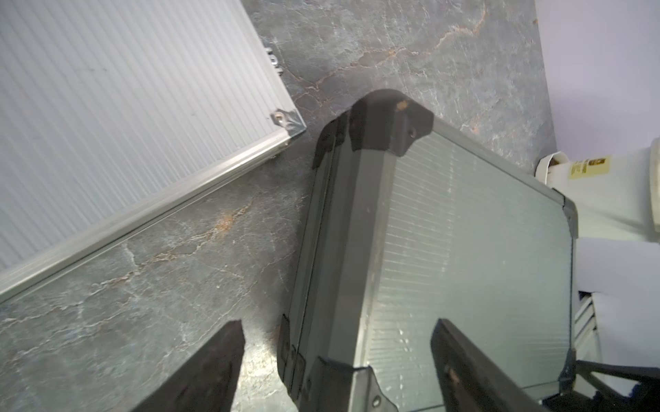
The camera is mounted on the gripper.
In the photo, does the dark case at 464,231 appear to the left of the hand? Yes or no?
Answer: No.
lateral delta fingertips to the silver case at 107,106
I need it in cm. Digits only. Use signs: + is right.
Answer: -11.0
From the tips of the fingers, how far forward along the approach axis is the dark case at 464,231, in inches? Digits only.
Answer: 3.4
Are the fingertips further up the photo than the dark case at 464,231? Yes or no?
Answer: No.
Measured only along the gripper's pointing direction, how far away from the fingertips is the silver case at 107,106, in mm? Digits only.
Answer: 58
